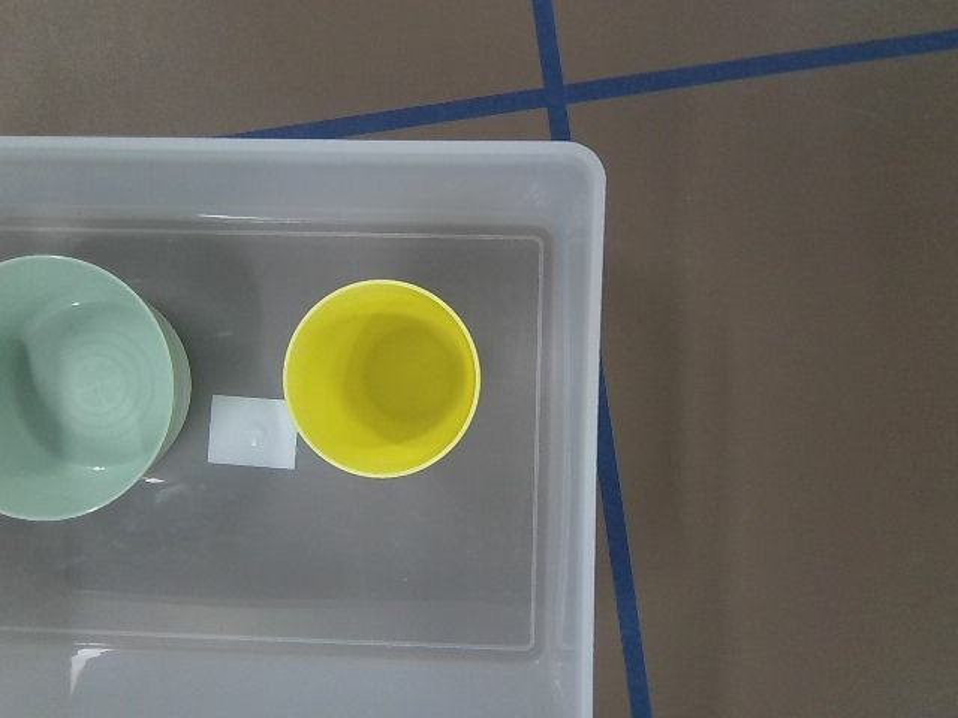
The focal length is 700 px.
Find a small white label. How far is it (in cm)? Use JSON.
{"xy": [252, 434], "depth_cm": 35.5}
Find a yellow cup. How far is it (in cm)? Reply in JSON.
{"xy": [383, 377], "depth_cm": 34.7}
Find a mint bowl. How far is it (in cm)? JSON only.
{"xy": [75, 386], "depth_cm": 35.7}
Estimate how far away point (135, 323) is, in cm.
35.7
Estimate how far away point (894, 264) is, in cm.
34.4
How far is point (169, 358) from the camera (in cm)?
31.5
